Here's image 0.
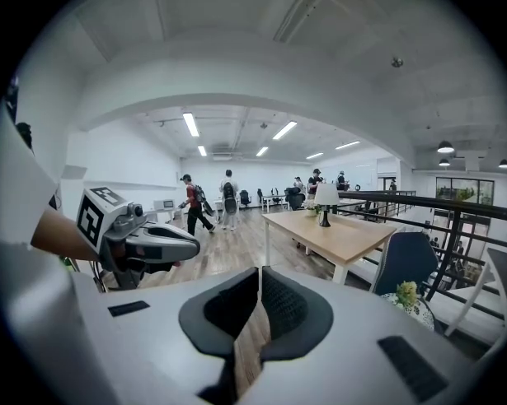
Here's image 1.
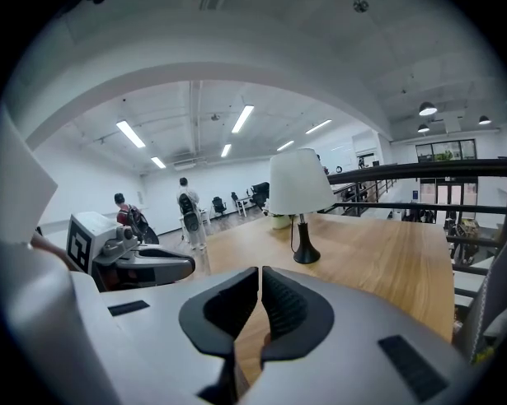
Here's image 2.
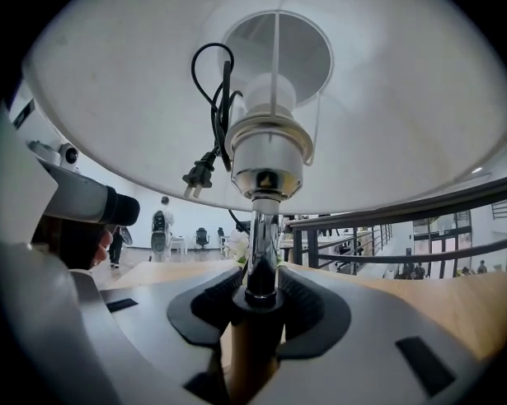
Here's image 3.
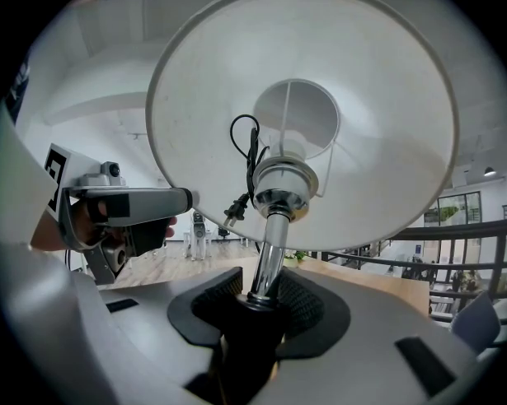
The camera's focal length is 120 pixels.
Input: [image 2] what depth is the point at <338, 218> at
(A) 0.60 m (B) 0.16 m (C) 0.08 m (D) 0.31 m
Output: A
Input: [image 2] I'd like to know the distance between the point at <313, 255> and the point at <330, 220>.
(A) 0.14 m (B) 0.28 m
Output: B
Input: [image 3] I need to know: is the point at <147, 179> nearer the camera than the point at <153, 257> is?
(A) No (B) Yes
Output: A
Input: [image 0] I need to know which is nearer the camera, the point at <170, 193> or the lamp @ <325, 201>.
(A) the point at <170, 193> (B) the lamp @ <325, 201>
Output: B
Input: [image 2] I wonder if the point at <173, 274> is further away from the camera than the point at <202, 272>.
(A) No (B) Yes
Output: A
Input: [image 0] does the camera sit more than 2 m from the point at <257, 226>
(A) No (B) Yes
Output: B
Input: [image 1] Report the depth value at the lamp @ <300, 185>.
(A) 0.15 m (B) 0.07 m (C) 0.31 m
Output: C
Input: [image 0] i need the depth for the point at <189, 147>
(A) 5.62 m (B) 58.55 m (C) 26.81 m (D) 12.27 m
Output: A
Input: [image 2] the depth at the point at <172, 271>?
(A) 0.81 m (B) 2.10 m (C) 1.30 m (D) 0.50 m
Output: D
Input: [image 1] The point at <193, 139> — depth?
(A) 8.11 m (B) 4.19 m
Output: B
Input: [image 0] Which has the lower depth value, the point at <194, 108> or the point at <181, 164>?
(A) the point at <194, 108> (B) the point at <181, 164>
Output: A
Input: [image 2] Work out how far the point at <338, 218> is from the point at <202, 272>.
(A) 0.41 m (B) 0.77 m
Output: B
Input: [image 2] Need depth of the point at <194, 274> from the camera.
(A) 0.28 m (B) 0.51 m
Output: B
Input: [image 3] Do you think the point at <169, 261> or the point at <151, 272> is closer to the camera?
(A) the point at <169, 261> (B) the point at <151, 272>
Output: B
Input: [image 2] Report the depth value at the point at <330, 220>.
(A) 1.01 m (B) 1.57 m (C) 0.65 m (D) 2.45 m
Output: C
